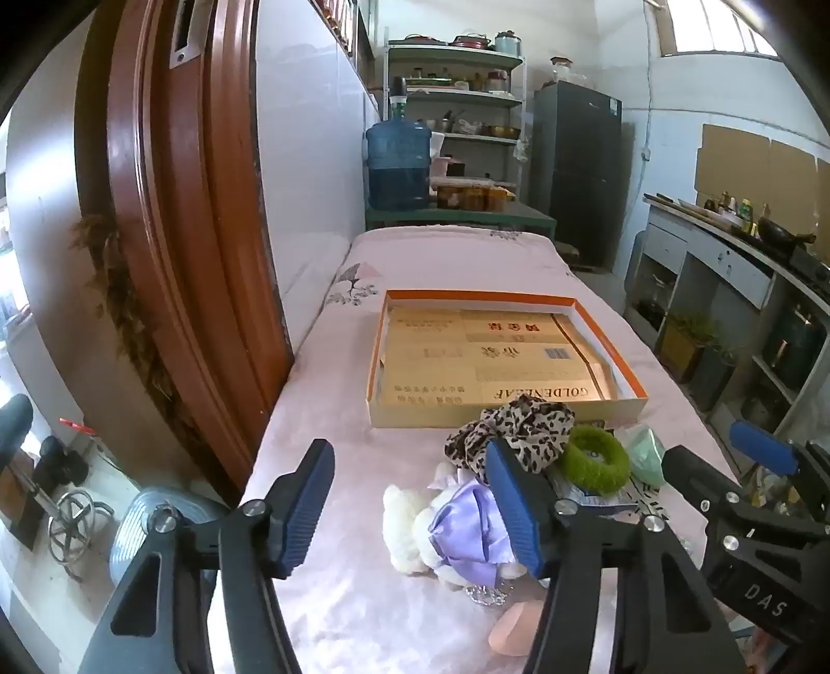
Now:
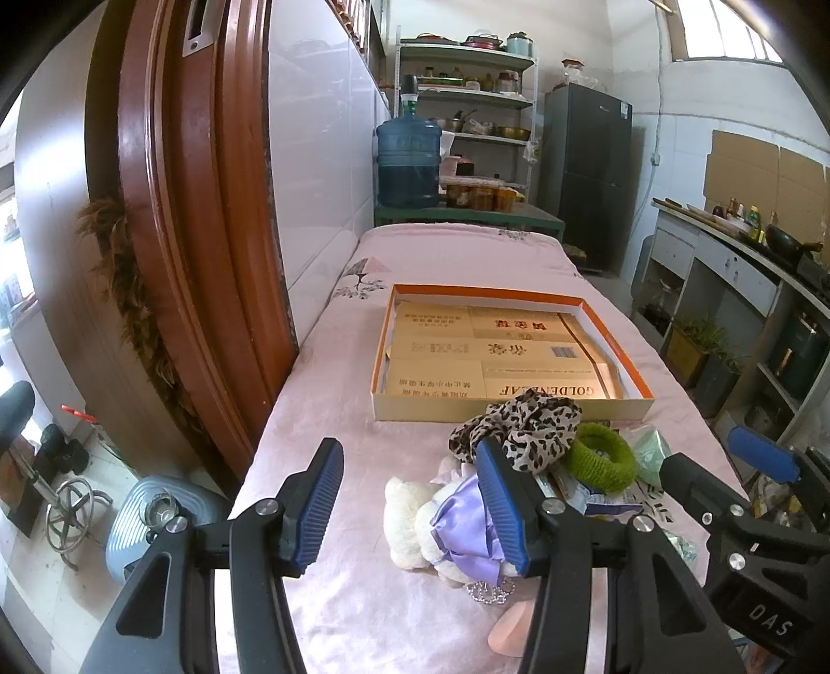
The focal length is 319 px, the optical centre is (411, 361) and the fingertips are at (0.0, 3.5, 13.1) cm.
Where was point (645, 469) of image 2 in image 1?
[640, 468]
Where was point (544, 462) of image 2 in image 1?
[538, 467]
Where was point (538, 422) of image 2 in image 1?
[531, 427]
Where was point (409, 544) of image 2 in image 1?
[408, 549]
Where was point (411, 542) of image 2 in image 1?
[410, 548]
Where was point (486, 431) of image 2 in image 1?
[480, 437]
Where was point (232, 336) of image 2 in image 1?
[227, 348]
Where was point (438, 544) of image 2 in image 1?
[436, 550]
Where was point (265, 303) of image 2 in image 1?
[259, 313]
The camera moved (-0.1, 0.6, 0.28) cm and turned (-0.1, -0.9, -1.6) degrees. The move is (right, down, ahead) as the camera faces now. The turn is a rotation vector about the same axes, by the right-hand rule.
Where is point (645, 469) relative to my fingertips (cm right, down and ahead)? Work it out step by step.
In image 1: (640, 468)
Lens distortion: too large to triangulate
Depth: about 21.4 cm
Right of the camera: about 20.7 cm
Down from the camera: about 9.5 cm
From the fingertips = (right, down, depth) - fingertips = (20.7, 9.5, 21.4) - (0.0, 3.5, 13.1) = (20.7, 6.0, 8.3) cm
Between the fingers? no
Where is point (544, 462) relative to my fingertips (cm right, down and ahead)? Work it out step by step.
In image 1: (538, 467)
Lens distortion: too large to triangulate
Depth: about 17.2 cm
Right of the camera: about 8.0 cm
Down from the camera: about 6.0 cm
From the fingertips = (right, down, depth) - fingertips = (8.0, 6.0, 17.2) - (0.0, 3.5, 13.1) = (8.0, 2.5, 4.1) cm
Between the fingers? no
